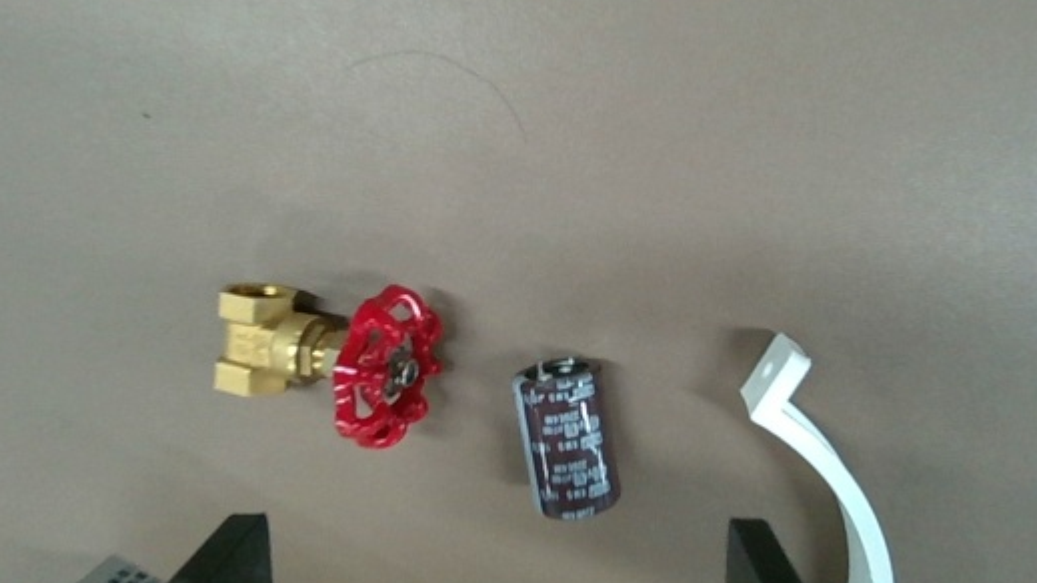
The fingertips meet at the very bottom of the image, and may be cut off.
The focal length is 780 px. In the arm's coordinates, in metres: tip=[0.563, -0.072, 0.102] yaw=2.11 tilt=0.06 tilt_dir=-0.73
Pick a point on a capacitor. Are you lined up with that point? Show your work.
Capacitor: at (573, 477)
Spot straight below the gripper: (530, 434)
Error right in the image ≈ 0.014 m
Error up in the image ≈ -0.014 m
Image right, in the arm's axes = (cos(yaw), sin(yaw)) = (cos(2.11), sin(2.11)) = (-0.513, 0.858)
Image up, in the arm's axes = (-sin(yaw), cos(yaw)) = (-0.858, -0.513)
Move = error right × image right + error up × image up = 0.014 × (-0.513, 0.858) + (-0.014) × (-0.858, -0.513) = (0.005, 0.019) m
New position = tip + move = (0.563, -0.072) + (0.005, 0.019) = (0.568, -0.053) m
Length of the move = √(0.005² + 0.019²) = 0.01965 m
Lined up (within 0.02 m)? 0.01965 < 0.02, so yes
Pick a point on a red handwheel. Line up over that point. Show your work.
Red handwheel: at (387, 359)
Spot straight below the gripper: (530, 434)
Error right in the image ≈ -0.042 m
Error up in the image ≈ 0.027 m
Image right, in the arm's axes = (cos(yaw), sin(yaw)) = (cos(2.11), sin(2.11)) = (-0.513, 0.858)
Image up, in the arm's axes = (-sin(yaw), cos(yaw)) = (-0.858, -0.513)
Move = error right × image right + error up × image up = -0.042 × (-0.513, 0.858) + 0.027 × (-0.858, -0.513) = (-0.002, -0.050) m
New position = tip + move = (0.563, -0.072) + (-0.002, -0.050) = (0.561, -0.122) m
Length of the move = √((-0.002)² + (-0.050)²) = 0.050 m
Lined up before the move (within 0.02 m)? 0.050 ≥ 0.02, so no
